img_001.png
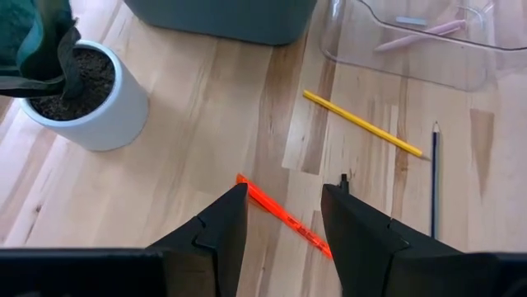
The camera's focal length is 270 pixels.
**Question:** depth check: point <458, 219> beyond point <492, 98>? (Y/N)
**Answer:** N

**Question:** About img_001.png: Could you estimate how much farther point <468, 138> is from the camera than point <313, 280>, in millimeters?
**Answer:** By about 54 millimetres.

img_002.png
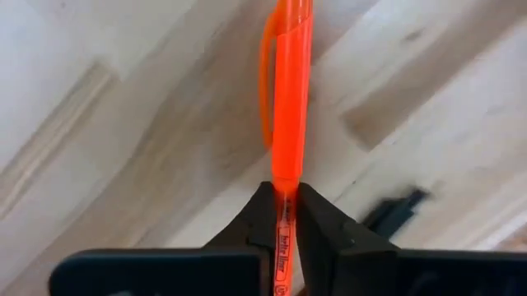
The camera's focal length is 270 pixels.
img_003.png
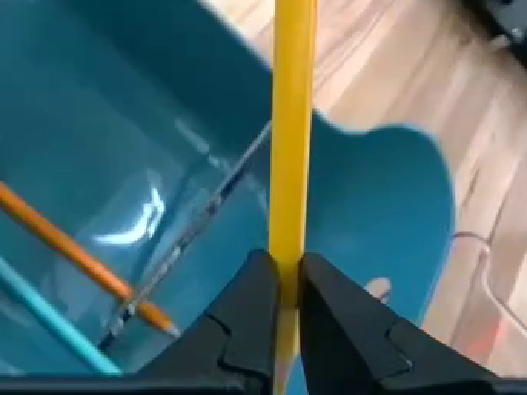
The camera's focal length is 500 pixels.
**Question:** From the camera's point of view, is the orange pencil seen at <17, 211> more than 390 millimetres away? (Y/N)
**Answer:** N

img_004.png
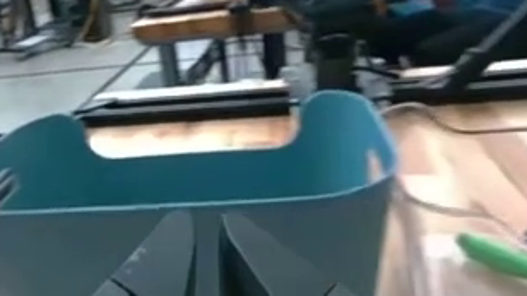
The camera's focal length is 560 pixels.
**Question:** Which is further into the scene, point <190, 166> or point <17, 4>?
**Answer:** Point <17, 4>.

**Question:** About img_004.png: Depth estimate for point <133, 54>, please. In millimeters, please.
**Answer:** About 4750 millimetres.

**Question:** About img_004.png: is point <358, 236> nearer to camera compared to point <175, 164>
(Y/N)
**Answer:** Y

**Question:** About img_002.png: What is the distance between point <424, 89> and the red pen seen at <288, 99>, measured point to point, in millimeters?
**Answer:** About 60 millimetres, straight-line.

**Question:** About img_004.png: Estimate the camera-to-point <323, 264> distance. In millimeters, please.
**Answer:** Around 298 millimetres.

